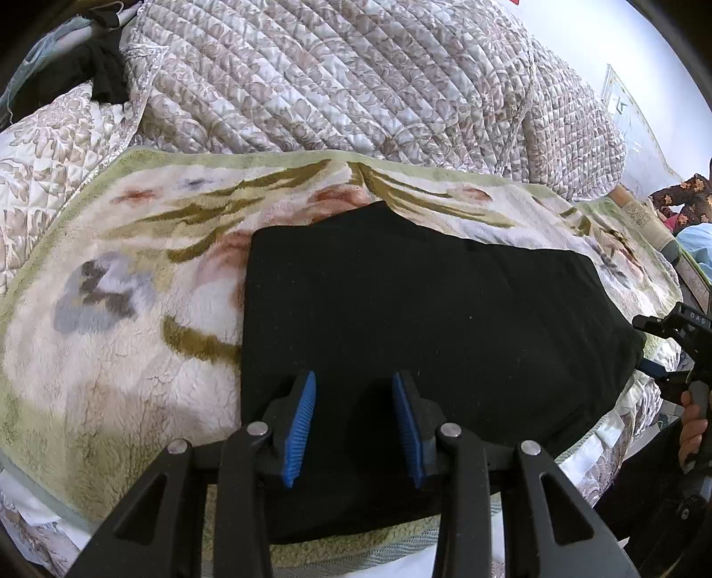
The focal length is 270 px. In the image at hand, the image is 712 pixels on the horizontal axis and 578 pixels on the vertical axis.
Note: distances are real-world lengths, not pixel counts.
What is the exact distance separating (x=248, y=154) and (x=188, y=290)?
31.3 centimetres

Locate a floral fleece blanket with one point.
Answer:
[111,356]

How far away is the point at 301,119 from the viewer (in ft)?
1.245

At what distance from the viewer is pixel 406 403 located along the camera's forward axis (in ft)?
0.304

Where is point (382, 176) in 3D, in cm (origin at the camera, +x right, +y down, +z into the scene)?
(4.5, -18.4, 35.8)

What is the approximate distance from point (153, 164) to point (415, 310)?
0.412 meters

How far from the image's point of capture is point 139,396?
0.335ft

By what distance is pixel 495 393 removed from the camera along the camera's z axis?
0.130 metres

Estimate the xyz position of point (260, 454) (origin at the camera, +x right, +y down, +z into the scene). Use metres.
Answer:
(-0.026, 0.043, 0.068)

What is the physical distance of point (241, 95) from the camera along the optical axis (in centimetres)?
32.7

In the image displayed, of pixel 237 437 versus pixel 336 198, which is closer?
pixel 237 437

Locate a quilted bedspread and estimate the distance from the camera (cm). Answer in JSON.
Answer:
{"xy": [334, 79], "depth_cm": 35.7}

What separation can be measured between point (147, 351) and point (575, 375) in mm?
277

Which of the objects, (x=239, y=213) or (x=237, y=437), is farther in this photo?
(x=239, y=213)

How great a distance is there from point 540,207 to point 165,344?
57.9 centimetres

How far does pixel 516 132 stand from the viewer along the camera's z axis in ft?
1.477

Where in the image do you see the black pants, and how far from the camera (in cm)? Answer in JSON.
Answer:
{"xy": [423, 311], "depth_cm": 16.1}

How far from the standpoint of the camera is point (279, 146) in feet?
1.338

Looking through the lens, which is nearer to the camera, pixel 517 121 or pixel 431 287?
pixel 431 287

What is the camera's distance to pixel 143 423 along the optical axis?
3.71 inches
